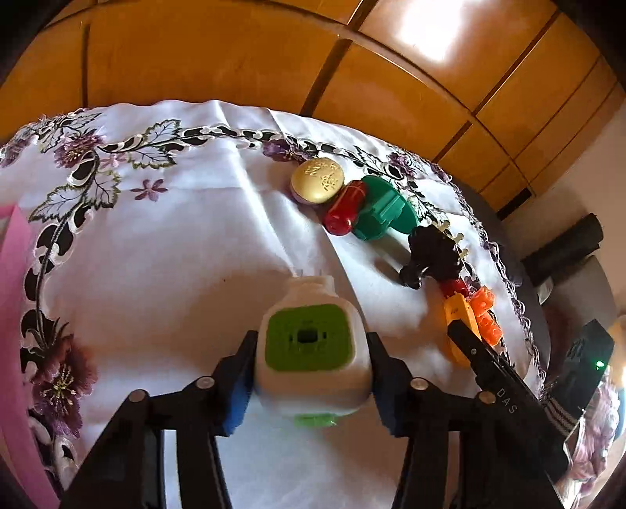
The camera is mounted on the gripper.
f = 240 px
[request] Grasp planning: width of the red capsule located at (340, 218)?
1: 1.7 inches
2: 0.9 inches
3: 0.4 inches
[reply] 2
